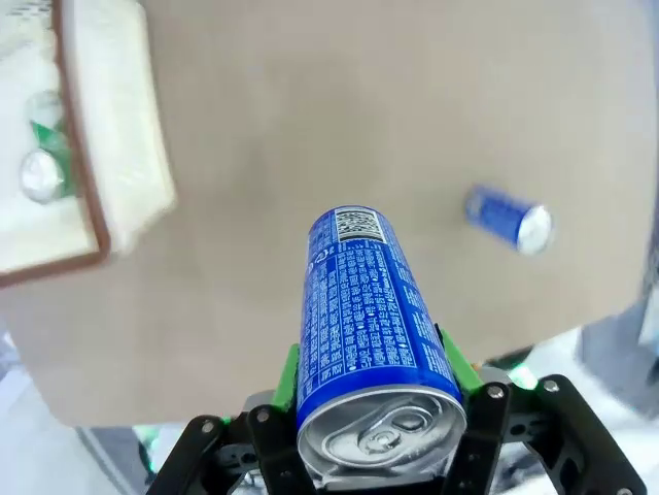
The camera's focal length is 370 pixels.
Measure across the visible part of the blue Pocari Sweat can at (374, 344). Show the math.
Actual size ~ 4.4 cm
Edge pixels: (300, 348), (440, 341)
Size in pixels = sqrt((440 - 300)**2 + (348 - 341)**2) = 140 px
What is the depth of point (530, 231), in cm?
36.0
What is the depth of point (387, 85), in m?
0.41
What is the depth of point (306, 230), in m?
0.46
